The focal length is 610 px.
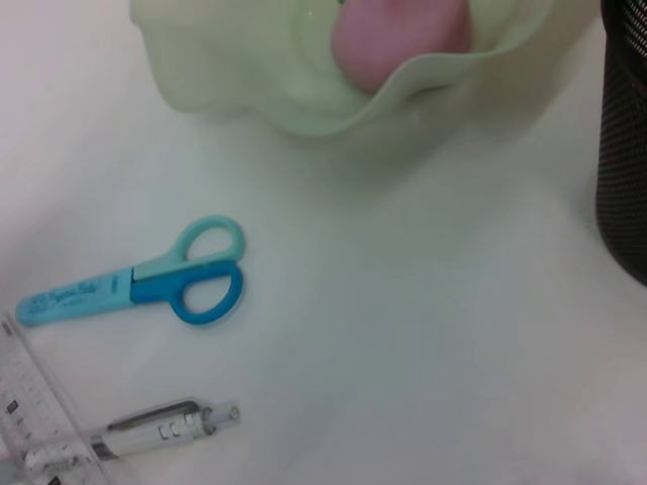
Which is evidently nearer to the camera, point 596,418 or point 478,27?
point 596,418

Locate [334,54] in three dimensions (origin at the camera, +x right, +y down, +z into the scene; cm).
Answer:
(0.2, -8.5, 27.3)

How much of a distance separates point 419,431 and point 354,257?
0.247 feet

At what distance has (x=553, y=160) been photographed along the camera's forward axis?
0.803 ft

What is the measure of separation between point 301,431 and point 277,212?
99 mm

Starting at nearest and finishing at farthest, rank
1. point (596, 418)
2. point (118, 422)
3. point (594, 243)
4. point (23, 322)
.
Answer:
point (596, 418) < point (594, 243) < point (118, 422) < point (23, 322)

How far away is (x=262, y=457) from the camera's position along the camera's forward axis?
23.3cm

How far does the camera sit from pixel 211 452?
0.791 ft

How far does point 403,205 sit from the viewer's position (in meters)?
0.26

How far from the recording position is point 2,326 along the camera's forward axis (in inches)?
12.04

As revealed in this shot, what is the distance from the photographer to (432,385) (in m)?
0.22

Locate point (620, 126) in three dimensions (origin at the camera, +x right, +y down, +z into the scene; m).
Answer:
(0.075, -0.030, 0.160)

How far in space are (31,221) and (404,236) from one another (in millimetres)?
208

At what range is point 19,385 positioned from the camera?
0.29 m

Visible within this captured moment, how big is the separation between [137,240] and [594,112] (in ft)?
0.70

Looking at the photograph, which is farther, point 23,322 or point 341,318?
point 23,322

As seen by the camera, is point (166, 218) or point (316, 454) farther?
point (166, 218)

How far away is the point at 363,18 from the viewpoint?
9.88 inches

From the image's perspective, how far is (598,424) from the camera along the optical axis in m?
0.20

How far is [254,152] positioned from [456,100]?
9.9 centimetres

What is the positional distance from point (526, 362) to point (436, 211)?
71 millimetres

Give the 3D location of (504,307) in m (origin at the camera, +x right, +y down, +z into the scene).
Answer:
(0.064, 0.023, 0.226)

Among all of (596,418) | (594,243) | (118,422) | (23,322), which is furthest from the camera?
(23,322)
